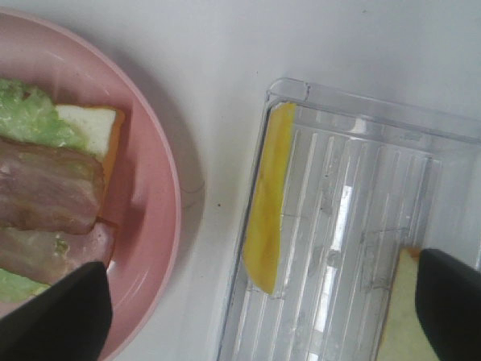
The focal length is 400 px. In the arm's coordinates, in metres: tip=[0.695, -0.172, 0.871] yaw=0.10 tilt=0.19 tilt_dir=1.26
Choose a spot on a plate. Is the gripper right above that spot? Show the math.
Plate: pixel (42, 54)
Going straight down, the gripper lands at: (236, 188)
Error right in the picture ~ -0.109 m
Error up in the picture ~ 0.078 m
Picture right, in the arm's axes = (cos(yaw), sin(yaw)) = (cos(0.10), sin(0.10)) = (0.995, 0.100)
Picture up, in the arm's axes = (-sin(yaw), cos(yaw)) = (-0.100, 0.995)
Move = error right * picture right + error up * picture up = -0.109 * (0.995, 0.100) + 0.078 * (-0.100, 0.995) = (-0.116, 0.067) m
New position = tip + move = (0.695, -0.172) + (-0.116, 0.067) = (0.579, -0.105) m
Distance to move = sqrt((-0.116)**2 + 0.067**2) = 0.134 m
Lined up (within 0.02 m)? 0.134 >= 0.02, so no
